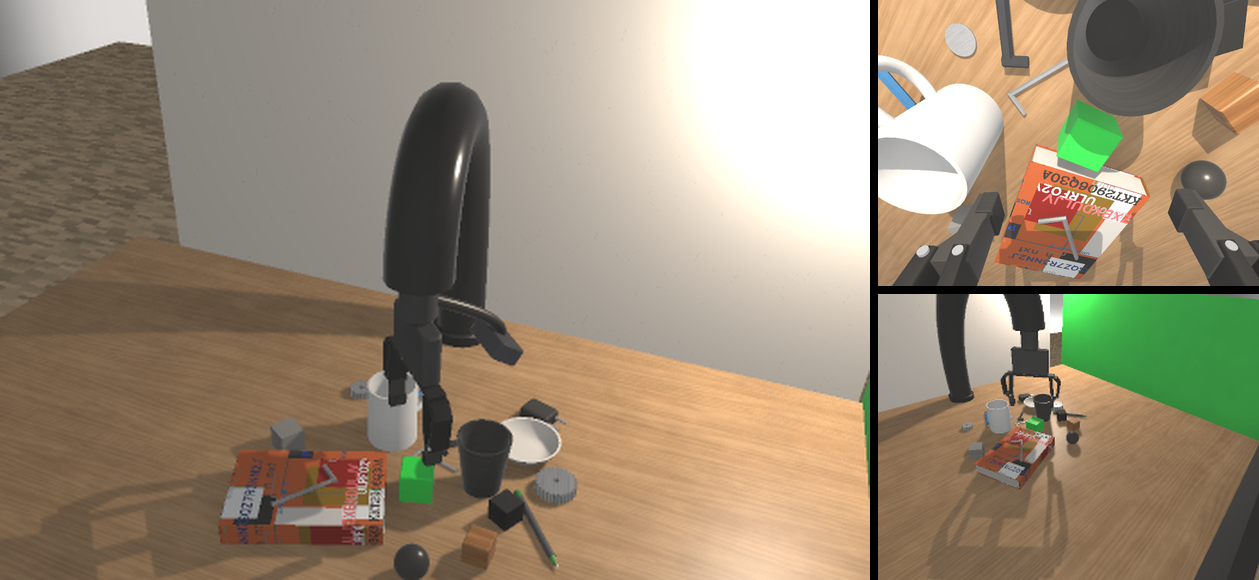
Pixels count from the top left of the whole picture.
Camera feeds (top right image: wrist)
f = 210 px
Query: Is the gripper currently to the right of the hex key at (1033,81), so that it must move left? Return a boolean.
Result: true
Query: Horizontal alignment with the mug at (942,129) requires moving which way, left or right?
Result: left
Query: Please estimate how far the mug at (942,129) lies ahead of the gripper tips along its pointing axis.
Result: 2.5 cm
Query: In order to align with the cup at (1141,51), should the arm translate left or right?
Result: right
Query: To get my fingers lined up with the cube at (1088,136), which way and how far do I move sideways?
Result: 0.5 cm right
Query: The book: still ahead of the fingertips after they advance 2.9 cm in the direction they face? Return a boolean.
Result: true
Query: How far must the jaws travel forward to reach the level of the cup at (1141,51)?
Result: 7.6 cm
